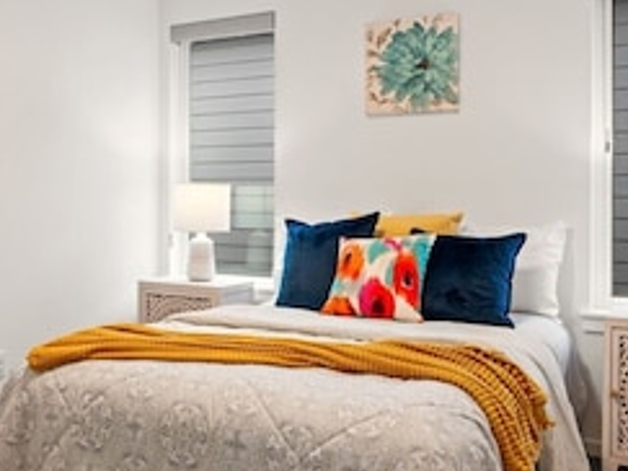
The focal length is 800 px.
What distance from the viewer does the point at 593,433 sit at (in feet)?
12.1

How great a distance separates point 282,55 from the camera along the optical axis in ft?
14.2

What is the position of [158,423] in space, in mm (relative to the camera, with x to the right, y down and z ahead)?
(-432, 507, 2192)

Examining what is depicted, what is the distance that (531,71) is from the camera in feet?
12.4

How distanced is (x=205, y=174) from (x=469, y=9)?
5.90 ft

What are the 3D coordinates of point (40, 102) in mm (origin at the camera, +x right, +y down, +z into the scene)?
(-1372, -666, 3810)

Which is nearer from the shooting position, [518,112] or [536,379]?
[536,379]

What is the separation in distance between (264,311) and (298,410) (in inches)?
49.2

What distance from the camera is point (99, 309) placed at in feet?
14.0

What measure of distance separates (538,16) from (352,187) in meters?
1.22

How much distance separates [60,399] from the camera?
236 centimetres

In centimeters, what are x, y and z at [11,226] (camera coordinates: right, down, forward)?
(-145, -5, 368)

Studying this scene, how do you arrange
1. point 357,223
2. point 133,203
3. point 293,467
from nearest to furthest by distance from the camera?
point 293,467 < point 357,223 < point 133,203

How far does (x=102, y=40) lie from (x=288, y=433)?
114 inches

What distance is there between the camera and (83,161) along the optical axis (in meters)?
4.13

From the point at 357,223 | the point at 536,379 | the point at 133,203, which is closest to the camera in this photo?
the point at 536,379

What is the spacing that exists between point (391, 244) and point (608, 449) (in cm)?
114

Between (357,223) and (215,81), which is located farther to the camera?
(215,81)

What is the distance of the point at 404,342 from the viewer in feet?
8.47

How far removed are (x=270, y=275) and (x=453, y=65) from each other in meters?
1.55

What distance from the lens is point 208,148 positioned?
4.72 meters

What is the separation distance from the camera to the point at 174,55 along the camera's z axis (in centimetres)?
470

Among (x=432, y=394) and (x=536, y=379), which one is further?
(x=536, y=379)
